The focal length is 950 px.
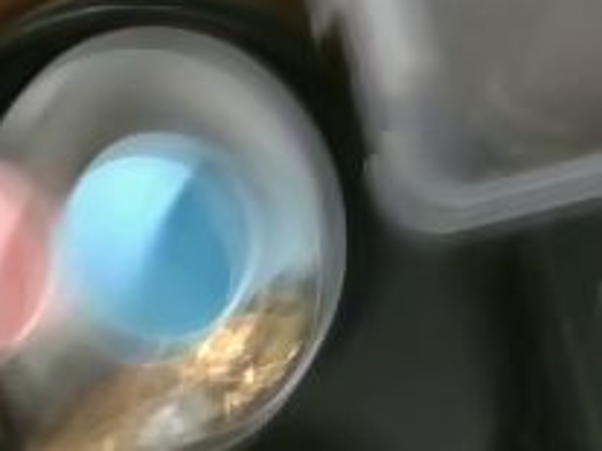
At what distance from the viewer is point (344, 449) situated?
0.418 m

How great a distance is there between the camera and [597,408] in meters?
0.381

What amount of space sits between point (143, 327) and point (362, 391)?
0.106m

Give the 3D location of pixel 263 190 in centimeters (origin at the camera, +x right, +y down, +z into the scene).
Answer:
(-1.7, -1.6, 41.7)

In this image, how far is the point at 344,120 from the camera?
1.321 feet

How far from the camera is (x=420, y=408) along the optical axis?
0.404 m

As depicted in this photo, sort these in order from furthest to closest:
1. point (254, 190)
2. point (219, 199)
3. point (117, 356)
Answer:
point (117, 356) > point (254, 190) > point (219, 199)

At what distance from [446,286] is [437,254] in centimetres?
1.4

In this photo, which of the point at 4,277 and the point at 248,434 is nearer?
the point at 4,277

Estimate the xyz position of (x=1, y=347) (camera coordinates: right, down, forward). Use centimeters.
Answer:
(-11.9, 4.8, 37.5)

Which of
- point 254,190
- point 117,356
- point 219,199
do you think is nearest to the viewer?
point 219,199

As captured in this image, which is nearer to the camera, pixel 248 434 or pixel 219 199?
pixel 219 199

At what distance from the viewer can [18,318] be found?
37.1 centimetres

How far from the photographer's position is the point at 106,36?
1.404 feet

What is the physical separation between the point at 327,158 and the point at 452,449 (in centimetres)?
13.1

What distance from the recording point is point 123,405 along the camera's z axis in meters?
0.454

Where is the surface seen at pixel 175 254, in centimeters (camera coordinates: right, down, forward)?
(-4.6, 1.0, 35.1)

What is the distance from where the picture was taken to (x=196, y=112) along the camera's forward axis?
0.424 m

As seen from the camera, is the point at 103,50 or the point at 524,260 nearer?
the point at 524,260

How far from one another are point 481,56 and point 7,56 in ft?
0.740

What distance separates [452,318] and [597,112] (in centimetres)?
10.2

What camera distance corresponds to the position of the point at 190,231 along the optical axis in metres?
0.348

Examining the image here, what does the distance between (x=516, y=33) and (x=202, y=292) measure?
0.162 m
